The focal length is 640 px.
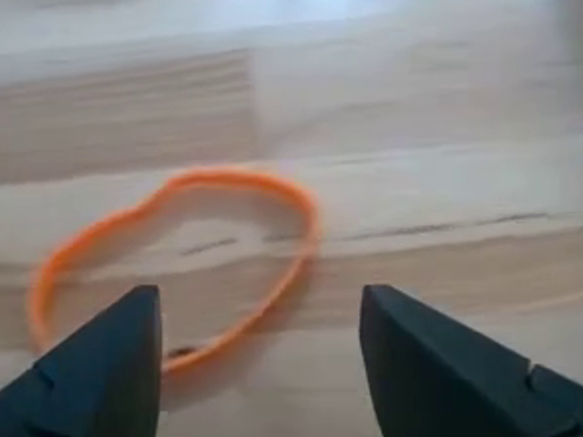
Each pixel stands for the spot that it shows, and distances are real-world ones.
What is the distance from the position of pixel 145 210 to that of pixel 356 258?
53mm

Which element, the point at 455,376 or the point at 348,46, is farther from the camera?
the point at 348,46

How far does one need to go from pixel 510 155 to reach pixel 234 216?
0.226 feet

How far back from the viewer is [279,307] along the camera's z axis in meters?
0.147

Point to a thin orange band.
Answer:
(174, 269)

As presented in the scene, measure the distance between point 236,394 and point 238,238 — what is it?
0.120 ft

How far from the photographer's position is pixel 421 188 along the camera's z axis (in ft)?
0.523

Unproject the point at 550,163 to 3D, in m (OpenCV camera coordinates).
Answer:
(0.062, -0.013, 0.162)

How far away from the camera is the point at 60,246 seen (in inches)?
6.03

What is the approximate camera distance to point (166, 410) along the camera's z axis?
13.8 cm

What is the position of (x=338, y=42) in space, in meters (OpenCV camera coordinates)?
(0.012, -0.048, 0.178)

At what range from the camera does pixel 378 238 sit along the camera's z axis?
15.4 cm

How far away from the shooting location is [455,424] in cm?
7.8

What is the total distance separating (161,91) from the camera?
0.172m

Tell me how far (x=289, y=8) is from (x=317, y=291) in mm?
84

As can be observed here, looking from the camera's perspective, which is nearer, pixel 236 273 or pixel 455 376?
pixel 455 376

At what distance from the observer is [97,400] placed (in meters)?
0.064

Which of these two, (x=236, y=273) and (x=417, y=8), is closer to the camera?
(x=236, y=273)
